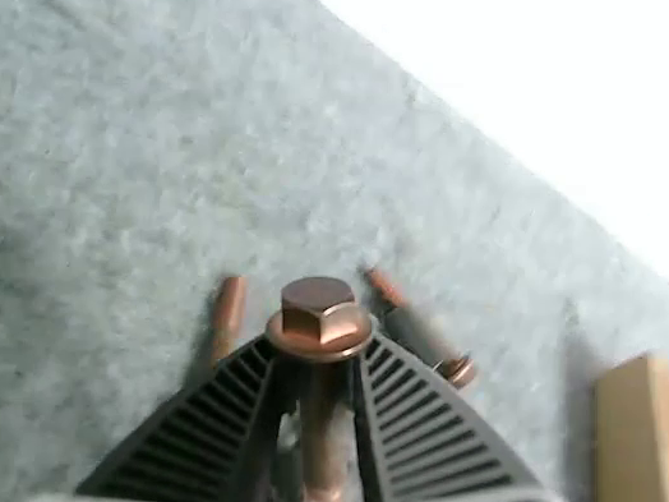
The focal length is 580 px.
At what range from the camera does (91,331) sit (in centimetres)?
18.7

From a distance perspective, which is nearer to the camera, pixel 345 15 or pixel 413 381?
pixel 413 381

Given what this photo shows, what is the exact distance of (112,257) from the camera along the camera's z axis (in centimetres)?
20.6

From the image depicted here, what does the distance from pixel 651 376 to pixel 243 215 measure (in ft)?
0.823

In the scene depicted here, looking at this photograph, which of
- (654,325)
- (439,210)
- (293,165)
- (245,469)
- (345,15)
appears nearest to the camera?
(245,469)

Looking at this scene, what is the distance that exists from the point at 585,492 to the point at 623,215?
0.311 m

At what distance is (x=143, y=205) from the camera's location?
0.226 meters

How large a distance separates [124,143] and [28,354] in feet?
0.325

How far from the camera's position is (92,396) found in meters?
0.177

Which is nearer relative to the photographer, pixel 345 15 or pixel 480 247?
pixel 480 247

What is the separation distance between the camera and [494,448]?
0.289 ft

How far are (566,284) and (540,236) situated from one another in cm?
3.9

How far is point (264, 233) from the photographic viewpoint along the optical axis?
25.8 cm

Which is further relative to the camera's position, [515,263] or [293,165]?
[515,263]

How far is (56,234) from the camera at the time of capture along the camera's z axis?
0.197 meters

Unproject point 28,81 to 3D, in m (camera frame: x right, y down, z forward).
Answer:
(-0.120, -0.066, 0.224)

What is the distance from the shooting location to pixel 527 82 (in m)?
0.448

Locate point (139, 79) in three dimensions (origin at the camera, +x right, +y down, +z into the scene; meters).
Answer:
(-0.088, -0.078, 0.261)

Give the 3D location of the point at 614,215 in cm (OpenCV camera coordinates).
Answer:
(25.6, -3.3, 53.6)

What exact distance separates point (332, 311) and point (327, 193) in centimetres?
19.5

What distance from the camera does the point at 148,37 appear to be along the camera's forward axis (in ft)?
0.917

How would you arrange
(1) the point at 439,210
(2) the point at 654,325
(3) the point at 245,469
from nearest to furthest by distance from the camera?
(3) the point at 245,469, (1) the point at 439,210, (2) the point at 654,325

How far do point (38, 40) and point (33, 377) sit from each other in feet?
0.480
